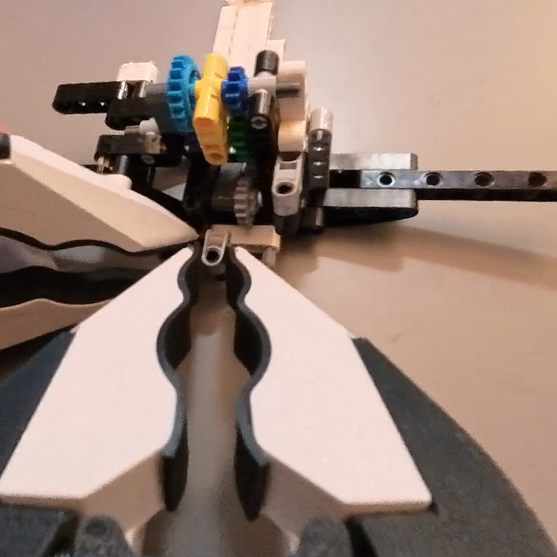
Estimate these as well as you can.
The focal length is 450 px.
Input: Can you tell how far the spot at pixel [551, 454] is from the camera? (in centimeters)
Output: Roughly 16 centimetres
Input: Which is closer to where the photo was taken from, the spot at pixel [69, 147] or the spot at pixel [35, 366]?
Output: The spot at pixel [35, 366]
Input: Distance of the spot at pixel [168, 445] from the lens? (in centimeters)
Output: Roughly 7 centimetres
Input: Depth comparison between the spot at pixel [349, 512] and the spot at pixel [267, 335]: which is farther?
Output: The spot at pixel [267, 335]
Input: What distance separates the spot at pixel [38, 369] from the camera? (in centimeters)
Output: Roughly 8 centimetres
